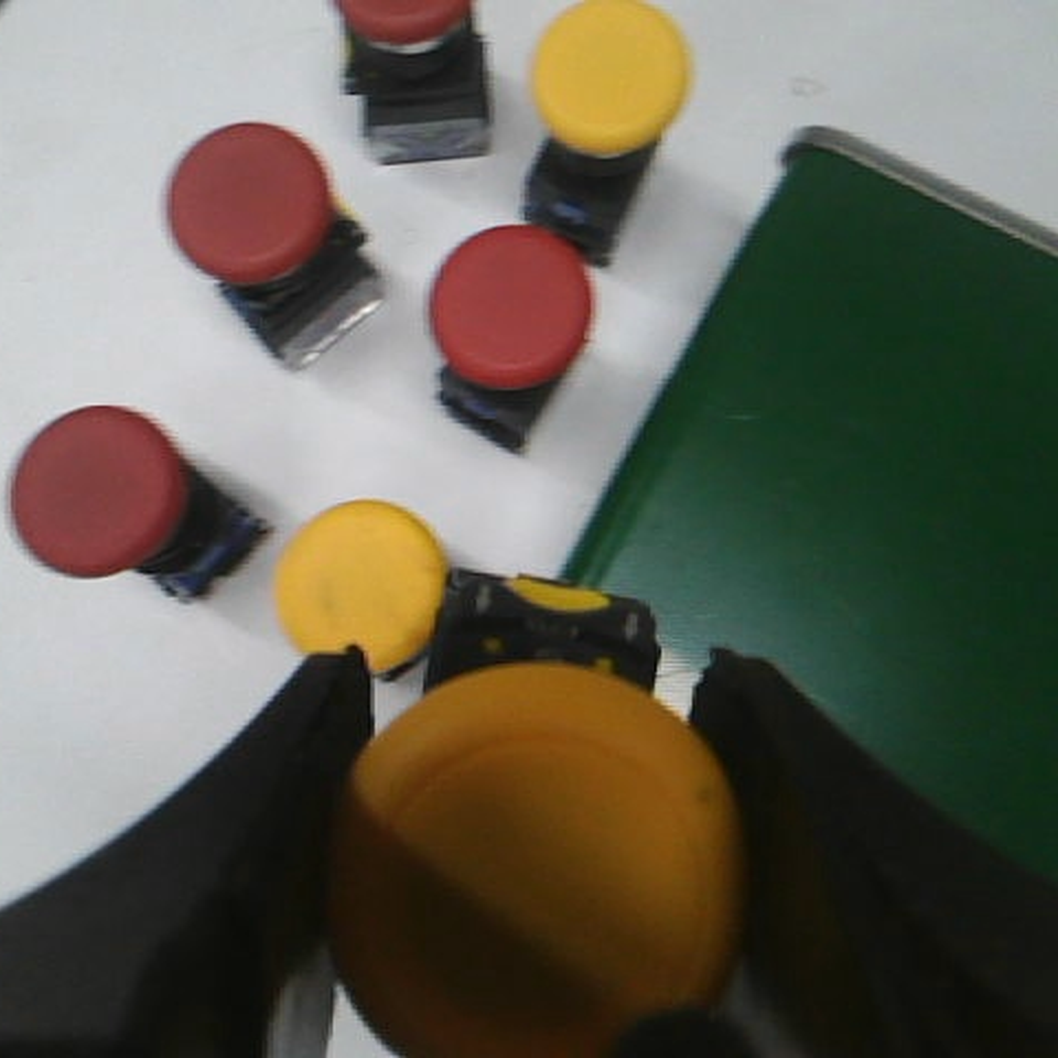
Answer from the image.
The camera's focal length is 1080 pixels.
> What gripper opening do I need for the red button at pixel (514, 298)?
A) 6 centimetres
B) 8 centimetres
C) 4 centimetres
C)
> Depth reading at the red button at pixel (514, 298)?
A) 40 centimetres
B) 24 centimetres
B)
